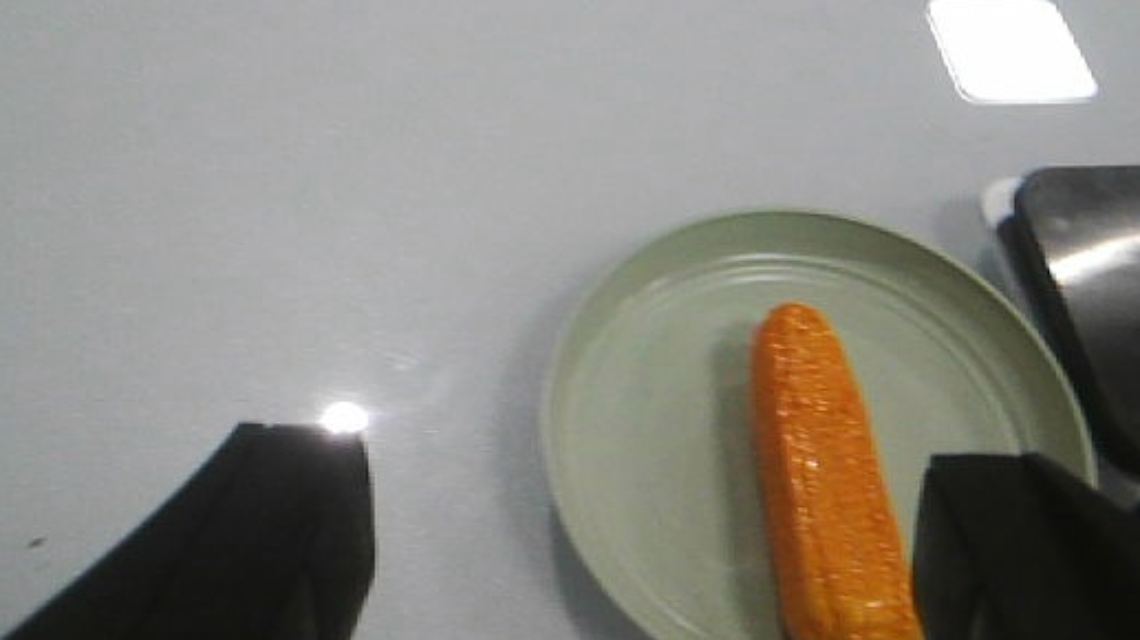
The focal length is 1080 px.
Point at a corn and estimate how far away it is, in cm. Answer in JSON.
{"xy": [834, 535], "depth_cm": 33.9}
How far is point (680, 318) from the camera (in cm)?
41.9
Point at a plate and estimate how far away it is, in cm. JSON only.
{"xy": [647, 429], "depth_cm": 38.9}
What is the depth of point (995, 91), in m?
0.542
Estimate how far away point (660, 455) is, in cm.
38.4
